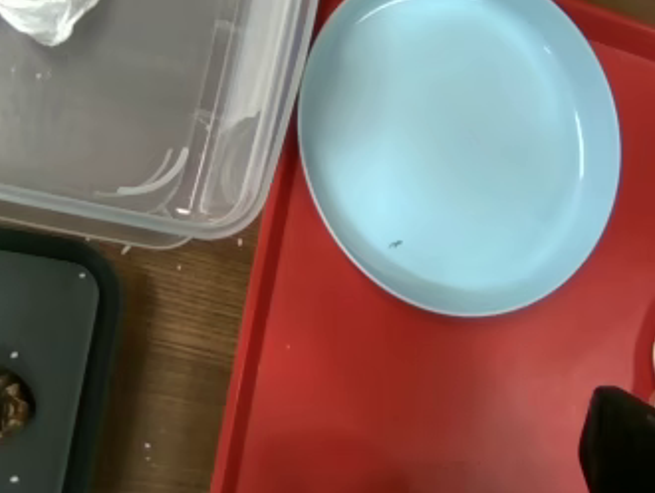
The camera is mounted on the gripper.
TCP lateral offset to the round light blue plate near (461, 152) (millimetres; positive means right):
101
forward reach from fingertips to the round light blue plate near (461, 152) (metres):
0.25
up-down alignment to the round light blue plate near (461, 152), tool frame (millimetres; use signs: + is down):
61
